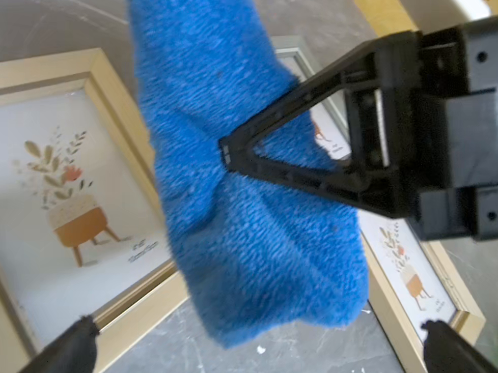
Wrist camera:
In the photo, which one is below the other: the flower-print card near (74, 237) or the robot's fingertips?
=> The robot's fingertips appear below the flower-print card near (74, 237) in the photo.
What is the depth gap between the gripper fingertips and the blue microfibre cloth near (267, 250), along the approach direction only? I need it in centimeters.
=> Something like 4.3 cm.
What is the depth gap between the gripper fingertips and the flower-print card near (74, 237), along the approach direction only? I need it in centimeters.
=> Something like 11.0 cm.
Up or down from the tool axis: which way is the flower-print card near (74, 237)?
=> Go down.
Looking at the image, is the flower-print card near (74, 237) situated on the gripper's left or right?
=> The answer is left.
